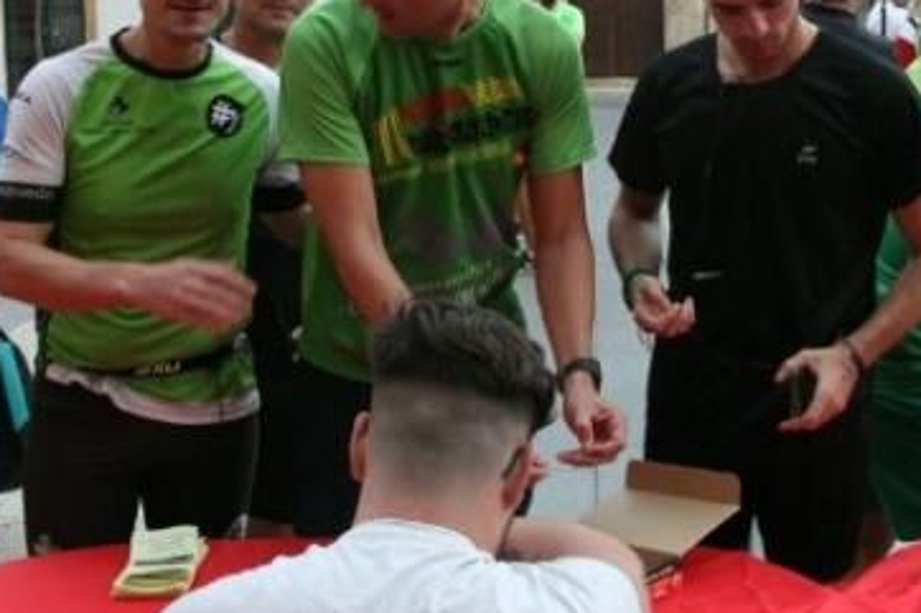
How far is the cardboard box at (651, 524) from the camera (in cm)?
263.5
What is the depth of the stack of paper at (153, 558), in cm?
252.5
